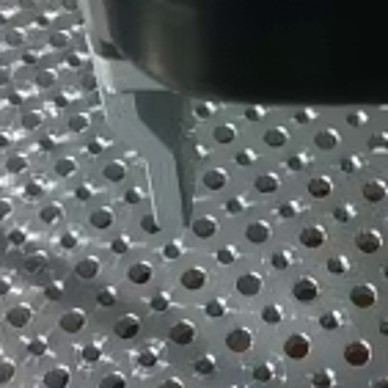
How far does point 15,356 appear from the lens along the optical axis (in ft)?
0.988

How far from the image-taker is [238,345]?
288mm

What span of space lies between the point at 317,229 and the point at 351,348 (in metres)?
0.044

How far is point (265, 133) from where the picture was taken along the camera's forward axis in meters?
0.319

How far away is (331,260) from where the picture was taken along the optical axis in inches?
11.43

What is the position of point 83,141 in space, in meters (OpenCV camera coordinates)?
(-0.043, -0.021, 0.335)

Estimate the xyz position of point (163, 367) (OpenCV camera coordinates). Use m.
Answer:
(-0.010, 0.058, 0.287)

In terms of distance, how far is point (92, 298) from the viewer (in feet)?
0.998

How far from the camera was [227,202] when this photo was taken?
12.18 inches

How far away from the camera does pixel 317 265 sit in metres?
0.290

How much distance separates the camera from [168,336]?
0.291m

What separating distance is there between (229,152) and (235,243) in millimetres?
38

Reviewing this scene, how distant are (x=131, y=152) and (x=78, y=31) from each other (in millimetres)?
68

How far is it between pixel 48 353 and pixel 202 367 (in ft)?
0.178

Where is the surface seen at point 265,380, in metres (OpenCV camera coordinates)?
(0.024, 0.062, 0.279)

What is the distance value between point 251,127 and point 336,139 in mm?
33

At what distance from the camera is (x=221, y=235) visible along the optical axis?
0.997ft

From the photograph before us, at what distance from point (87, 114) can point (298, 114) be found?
8.6 cm
